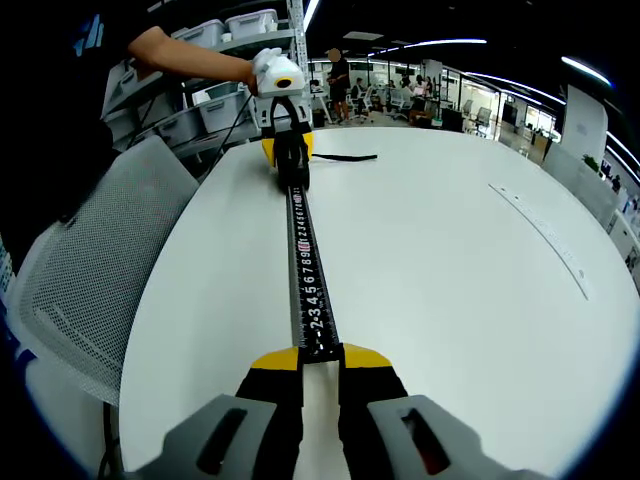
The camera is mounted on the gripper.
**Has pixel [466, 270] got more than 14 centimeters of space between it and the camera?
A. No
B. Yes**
B

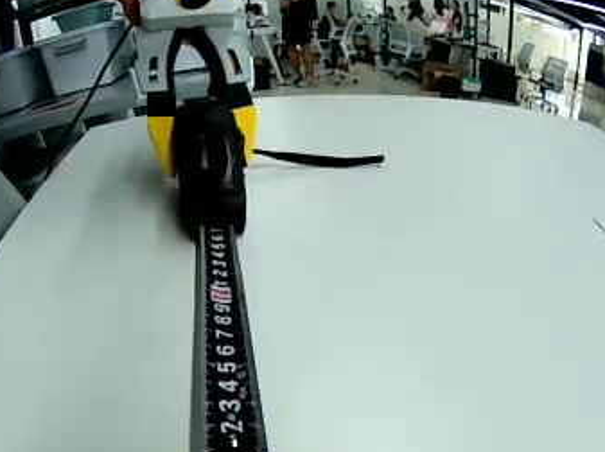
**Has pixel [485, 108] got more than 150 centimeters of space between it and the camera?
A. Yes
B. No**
B

